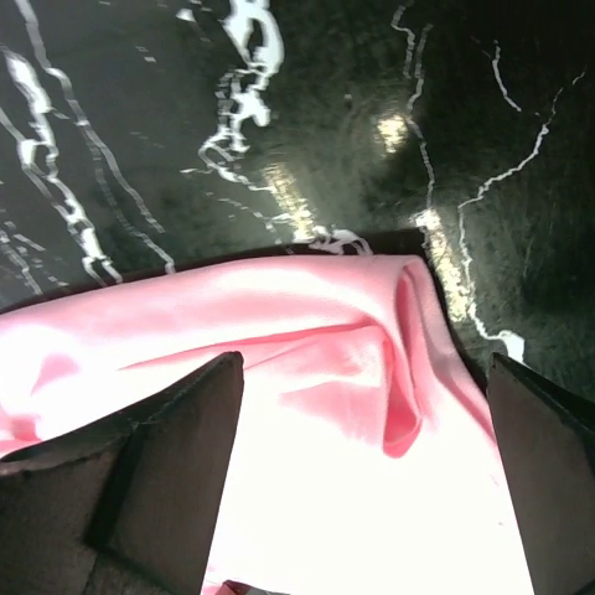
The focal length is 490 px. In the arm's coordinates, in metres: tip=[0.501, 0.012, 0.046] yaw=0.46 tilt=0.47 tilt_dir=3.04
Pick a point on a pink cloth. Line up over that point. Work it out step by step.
Pink cloth: pixel (367, 402)
Going straight down, the gripper lands at: (392, 317)
Gap right in the image ≈ -0.011 m
Gap up in the image ≈ -0.047 m
Image right, in the arm's axes = (cos(yaw), sin(yaw)) = (cos(0.46), sin(0.46)) = (0.896, 0.444)
Image up, in the arm's axes = (-sin(yaw), cos(yaw)) = (-0.444, 0.896)
Move = gap right × image right + gap up × image up = -0.011 × (0.896, 0.444) + (-0.047) × (-0.444, 0.896) = (0.011, -0.047) m
Target = tip + move = (0.501, 0.012) + (0.011, -0.047) = (0.512, -0.035) m
Distance to move = √(0.011² + (-0.047)²) = 0.048 m
Lined up before moving (within 0.02 m)? 0.048 ≥ 0.02, so no
